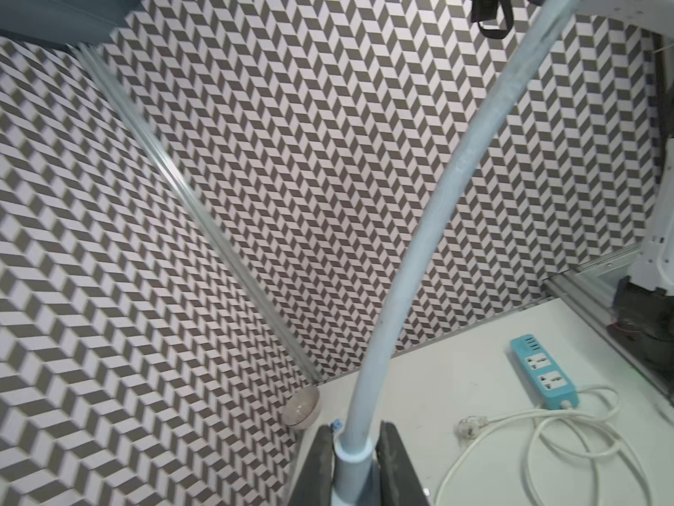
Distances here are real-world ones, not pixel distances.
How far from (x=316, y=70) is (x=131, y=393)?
0.65m

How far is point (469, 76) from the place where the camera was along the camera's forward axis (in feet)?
1.91

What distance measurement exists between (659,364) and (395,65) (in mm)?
653

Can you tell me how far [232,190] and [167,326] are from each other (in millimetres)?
348

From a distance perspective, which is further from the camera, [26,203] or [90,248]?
[90,248]

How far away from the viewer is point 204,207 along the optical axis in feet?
2.42

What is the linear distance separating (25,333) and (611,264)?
106.0cm

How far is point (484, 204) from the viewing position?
2.209 feet

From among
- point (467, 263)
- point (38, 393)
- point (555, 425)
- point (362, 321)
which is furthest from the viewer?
point (362, 321)

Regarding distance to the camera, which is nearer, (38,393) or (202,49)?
(38,393)

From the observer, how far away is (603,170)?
62.2 cm

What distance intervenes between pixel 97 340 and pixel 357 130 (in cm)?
59.6

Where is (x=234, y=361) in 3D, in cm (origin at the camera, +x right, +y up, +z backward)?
(-23.5, -23.5, -63.9)

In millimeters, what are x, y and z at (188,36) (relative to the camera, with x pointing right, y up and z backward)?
(-309, 419, -604)

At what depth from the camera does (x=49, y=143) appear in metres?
0.46

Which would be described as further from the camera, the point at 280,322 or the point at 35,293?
the point at 280,322

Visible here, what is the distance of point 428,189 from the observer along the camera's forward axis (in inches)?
26.46

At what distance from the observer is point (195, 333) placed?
570 millimetres

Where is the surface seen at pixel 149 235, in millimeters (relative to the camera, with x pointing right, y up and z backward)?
(-375, 30, -567)

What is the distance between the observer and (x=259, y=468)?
22.54 inches

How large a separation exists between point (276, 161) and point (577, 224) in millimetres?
720

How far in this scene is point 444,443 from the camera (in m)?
0.51

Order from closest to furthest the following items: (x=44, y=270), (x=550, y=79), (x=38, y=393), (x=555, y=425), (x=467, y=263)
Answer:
(x=38, y=393), (x=44, y=270), (x=555, y=425), (x=550, y=79), (x=467, y=263)
